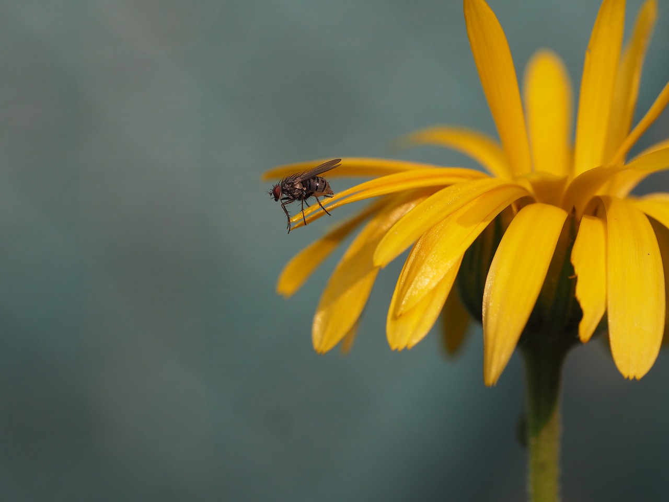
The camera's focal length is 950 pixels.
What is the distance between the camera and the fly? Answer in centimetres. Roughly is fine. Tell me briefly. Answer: Depth: 9 centimetres.
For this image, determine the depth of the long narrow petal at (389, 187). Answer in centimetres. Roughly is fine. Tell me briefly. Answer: Roughly 7 centimetres from the viewpoint.
